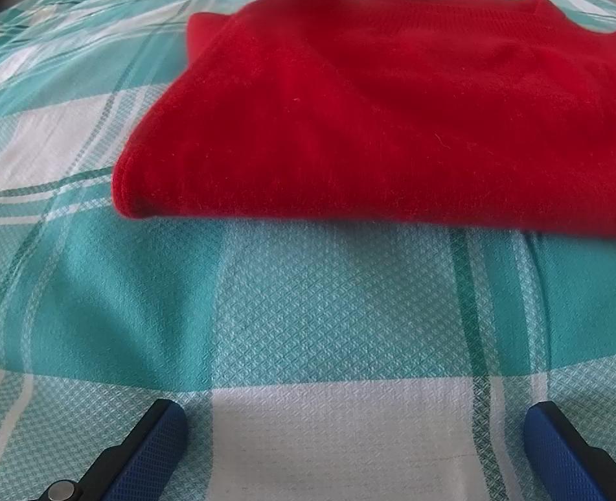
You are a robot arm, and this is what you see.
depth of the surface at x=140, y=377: 107mm
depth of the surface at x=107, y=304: 121mm
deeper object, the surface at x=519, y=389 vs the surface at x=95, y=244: the surface at x=95, y=244
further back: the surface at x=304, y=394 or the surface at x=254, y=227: the surface at x=254, y=227
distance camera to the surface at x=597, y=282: 110mm
